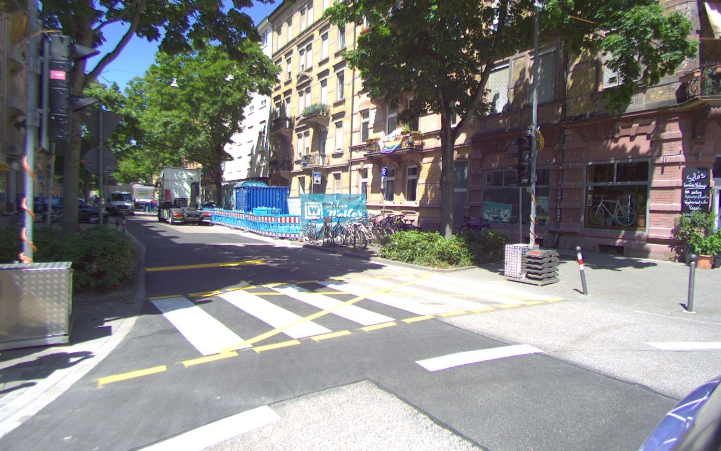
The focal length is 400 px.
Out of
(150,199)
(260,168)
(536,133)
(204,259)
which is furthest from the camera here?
(260,168)

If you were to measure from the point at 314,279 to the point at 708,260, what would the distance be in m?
10.7

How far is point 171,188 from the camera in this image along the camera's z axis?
29133 millimetres

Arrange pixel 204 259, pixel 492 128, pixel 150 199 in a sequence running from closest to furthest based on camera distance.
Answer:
1. pixel 204 259
2. pixel 492 128
3. pixel 150 199

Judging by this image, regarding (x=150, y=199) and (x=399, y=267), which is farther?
(x=150, y=199)

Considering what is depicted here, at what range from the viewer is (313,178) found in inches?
1160

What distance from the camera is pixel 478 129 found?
17.4m

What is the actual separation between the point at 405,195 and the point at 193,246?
443 inches

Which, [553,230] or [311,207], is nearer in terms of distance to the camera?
[553,230]

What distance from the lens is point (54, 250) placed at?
6.04 m

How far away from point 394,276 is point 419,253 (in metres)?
2.27

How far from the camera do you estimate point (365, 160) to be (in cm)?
2375

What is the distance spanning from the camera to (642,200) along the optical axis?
40.9ft

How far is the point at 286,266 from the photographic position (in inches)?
402

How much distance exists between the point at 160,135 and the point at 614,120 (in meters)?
26.7

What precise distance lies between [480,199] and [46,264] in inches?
592

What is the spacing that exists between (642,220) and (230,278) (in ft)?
39.7

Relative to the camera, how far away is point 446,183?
755 inches

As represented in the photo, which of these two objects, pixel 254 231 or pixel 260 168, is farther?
pixel 260 168

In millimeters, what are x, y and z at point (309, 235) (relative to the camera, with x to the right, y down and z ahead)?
(-1900, 354, 15103)

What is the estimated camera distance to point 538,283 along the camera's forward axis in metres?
8.86

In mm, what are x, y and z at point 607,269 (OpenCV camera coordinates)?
(6259, 1065, 10339)

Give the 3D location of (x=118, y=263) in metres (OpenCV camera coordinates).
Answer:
(-6.12, 0.91, 10.17)
